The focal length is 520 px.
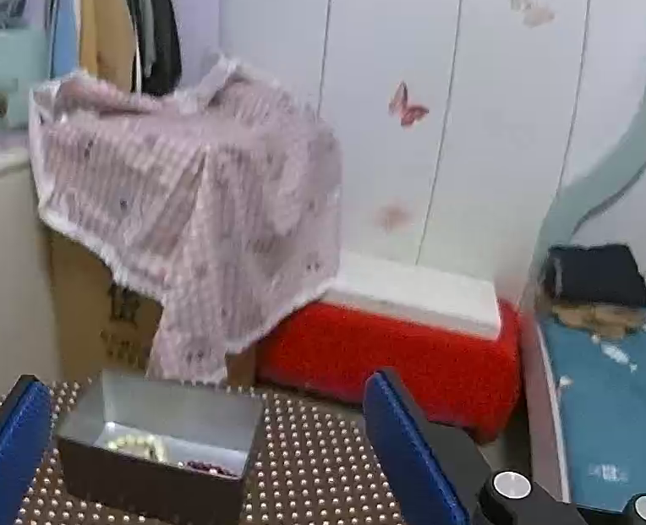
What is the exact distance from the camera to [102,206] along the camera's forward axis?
40.43 inches

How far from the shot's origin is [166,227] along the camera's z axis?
0.96 meters

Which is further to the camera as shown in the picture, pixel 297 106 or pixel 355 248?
pixel 355 248

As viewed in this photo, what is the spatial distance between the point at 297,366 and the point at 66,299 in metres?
0.70

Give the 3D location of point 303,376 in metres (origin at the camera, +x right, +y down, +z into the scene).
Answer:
(-0.051, 0.341, 1.550)

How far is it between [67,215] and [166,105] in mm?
482

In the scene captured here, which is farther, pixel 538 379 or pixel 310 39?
pixel 310 39

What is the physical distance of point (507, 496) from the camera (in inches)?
3.08

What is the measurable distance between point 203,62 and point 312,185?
563 mm

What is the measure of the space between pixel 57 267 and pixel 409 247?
1.09m

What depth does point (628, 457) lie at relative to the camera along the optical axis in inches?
34.78

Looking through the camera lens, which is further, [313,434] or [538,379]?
[538,379]

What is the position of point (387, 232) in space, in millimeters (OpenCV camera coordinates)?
(215, -95, 1715)

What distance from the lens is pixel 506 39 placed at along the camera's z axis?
140.5cm

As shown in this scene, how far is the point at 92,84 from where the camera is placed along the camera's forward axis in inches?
42.29

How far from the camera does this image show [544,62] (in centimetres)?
140.0

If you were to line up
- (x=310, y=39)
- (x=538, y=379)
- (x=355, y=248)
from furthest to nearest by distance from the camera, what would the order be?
1. (x=355, y=248)
2. (x=310, y=39)
3. (x=538, y=379)

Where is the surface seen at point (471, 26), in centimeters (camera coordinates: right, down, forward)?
(47.6, -68.7, 141.5)

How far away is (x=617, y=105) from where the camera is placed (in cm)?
138.1

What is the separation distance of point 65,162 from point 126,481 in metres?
0.89

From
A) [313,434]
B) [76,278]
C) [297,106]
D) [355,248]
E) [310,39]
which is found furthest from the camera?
[355,248]

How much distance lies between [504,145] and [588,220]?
36.4 centimetres

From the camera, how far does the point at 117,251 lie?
1.01 meters
